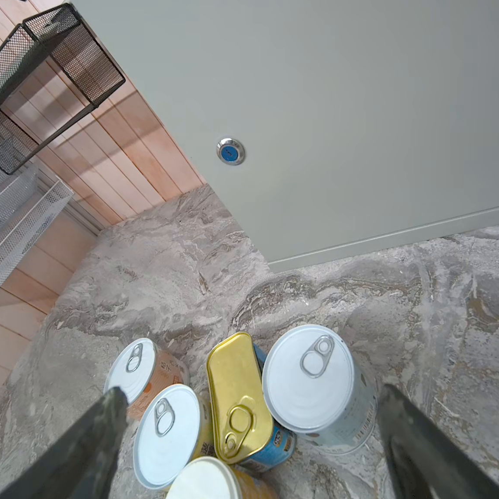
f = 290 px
need width of the white-topped can at [319, 395] That'd be about 6.9 cm.
